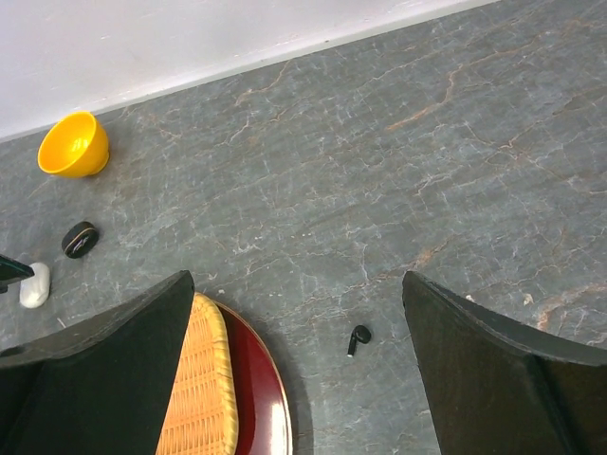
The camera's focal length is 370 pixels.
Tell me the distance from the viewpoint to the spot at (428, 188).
The z-distance from the camera to the spot at (428, 188) is 15.7 inches.
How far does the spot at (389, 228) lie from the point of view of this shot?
The spot at (389, 228) has a depth from the camera of 15.6 inches.
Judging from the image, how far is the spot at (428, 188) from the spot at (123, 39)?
From the spot at (428, 188) to the spot at (123, 39) it is 20.2 inches.
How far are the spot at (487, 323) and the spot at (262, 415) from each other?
distance from the spot at (487, 323) to the spot at (262, 415) is roughly 12.5 inches
